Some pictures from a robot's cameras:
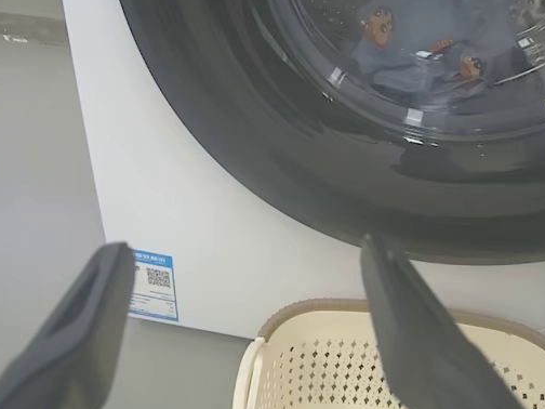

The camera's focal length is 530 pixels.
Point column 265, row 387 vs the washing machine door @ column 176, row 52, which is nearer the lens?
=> the washing machine door @ column 176, row 52
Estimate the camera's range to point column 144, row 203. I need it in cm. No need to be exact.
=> approx. 53 cm
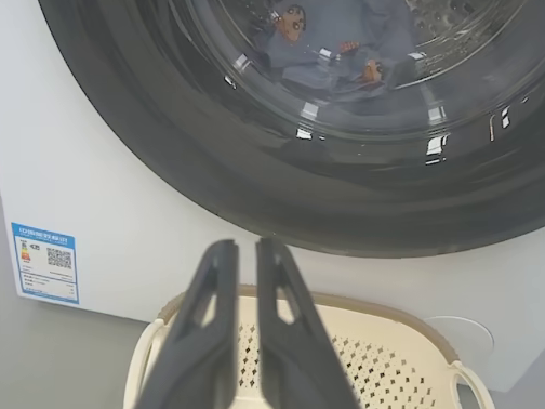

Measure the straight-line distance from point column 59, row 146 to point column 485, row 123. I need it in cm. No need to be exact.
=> approx. 37 cm
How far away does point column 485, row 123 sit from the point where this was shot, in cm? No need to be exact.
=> approx. 40 cm
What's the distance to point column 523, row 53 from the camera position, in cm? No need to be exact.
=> approx. 39 cm
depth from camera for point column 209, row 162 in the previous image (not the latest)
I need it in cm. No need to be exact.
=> approx. 48 cm
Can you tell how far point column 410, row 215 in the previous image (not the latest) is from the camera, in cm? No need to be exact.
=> approx. 42 cm
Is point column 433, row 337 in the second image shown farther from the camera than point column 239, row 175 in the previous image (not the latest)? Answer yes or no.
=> yes
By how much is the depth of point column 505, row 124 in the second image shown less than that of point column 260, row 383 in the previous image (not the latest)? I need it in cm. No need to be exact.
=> 6 cm
